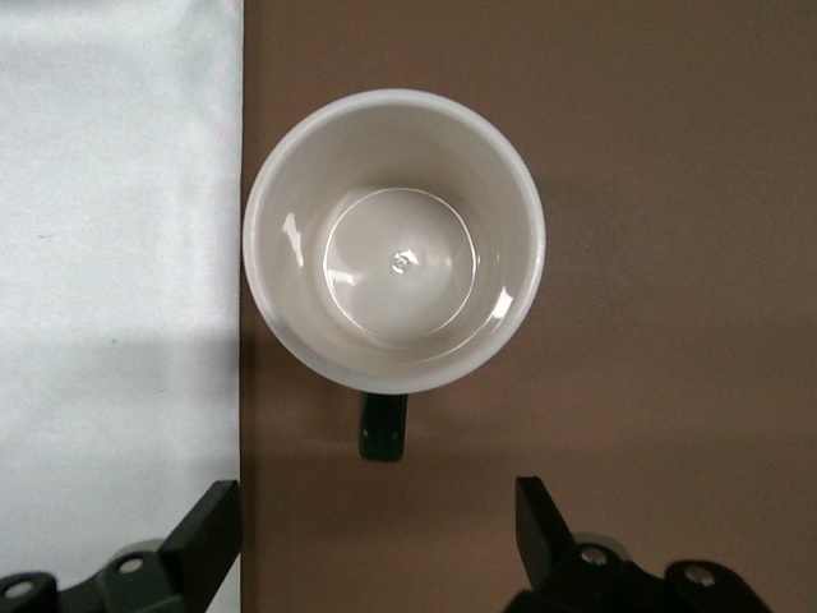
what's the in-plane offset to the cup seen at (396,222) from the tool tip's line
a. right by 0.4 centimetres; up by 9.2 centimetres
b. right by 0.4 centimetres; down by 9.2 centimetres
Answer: a.
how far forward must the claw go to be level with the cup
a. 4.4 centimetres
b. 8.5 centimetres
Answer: b.
